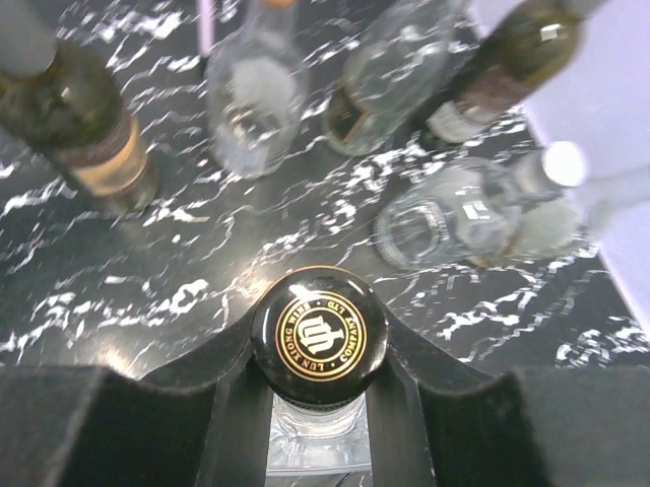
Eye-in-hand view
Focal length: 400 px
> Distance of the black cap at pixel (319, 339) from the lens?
approximately 3.6 in
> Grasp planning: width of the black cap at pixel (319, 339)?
approximately 1.3 in
